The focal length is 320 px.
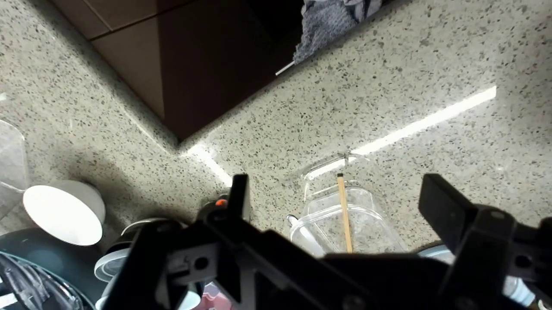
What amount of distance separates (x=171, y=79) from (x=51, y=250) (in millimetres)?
355

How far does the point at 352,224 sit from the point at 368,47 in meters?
0.252

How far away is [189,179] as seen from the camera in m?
0.475

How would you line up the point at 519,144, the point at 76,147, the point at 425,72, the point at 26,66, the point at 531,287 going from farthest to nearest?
the point at 76,147 > the point at 26,66 > the point at 519,144 > the point at 425,72 > the point at 531,287

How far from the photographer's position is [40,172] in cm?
53.5

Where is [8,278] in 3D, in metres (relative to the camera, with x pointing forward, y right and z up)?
(0.553, -0.470, -0.215)

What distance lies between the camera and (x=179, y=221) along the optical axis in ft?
1.754

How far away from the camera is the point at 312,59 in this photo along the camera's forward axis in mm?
346

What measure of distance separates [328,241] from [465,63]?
1.000 ft

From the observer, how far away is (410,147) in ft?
1.241

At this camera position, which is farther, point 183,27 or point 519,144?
point 183,27

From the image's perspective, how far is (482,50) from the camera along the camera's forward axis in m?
0.306

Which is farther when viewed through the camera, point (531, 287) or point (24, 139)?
point (24, 139)

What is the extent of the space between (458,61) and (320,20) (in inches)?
6.59

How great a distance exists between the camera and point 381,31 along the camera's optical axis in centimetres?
31.3

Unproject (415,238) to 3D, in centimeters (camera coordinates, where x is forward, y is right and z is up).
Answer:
(45.8, 19.9, -12.0)

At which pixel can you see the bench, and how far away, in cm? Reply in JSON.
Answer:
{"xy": [431, 64], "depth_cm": 32.2}

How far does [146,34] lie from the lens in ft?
1.785
